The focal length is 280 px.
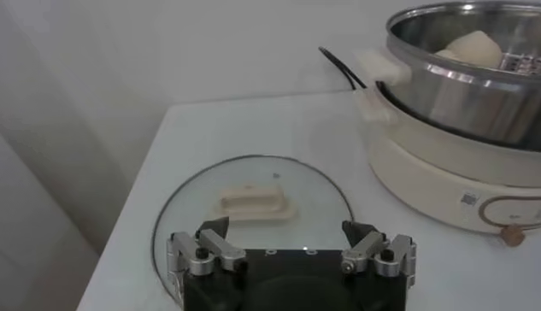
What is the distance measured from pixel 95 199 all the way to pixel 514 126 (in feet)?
3.15

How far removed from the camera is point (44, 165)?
739 mm

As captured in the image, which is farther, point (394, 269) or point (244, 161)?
point (244, 161)

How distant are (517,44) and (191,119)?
588 millimetres

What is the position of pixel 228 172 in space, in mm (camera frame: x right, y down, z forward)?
(-71, 28, 478)

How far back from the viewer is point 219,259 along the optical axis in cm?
15.6

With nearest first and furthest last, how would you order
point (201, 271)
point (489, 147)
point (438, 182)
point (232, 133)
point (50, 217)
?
point (201, 271) < point (489, 147) < point (438, 182) < point (232, 133) < point (50, 217)

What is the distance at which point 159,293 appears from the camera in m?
0.33

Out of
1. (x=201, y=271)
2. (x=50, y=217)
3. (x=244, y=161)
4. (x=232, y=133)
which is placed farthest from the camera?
(x=50, y=217)

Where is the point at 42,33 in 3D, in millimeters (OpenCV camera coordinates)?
(-449, -239, 550)

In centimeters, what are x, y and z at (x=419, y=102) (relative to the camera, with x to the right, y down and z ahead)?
(17.4, -6.2, 32.8)

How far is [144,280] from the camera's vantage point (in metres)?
0.34

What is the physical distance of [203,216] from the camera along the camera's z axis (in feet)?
1.34

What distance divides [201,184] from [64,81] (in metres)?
0.42

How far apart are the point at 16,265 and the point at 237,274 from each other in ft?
2.01

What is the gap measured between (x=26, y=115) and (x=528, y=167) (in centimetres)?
92.1

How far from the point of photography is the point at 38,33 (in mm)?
550

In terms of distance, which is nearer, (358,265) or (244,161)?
(358,265)

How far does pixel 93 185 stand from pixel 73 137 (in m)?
0.17

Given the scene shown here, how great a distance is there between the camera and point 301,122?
1.944ft

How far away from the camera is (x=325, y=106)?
0.64 metres

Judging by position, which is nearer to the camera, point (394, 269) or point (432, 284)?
point (394, 269)

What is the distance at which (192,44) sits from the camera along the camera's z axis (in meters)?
0.59
